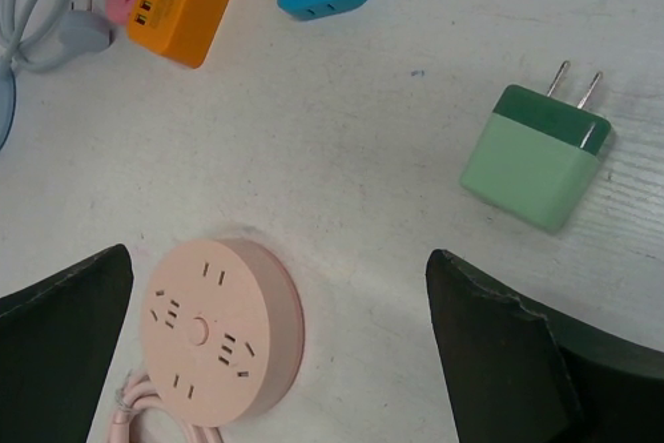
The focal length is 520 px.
[request] With the least rotation, the arm should get the green adapter off the edge of the image. Should the camera yaw left or right?
[reply] left
[request] Would a small rightward shift of the gripper, as seen by the wrist camera, take it away from or toward the green adapter?
[reply] toward
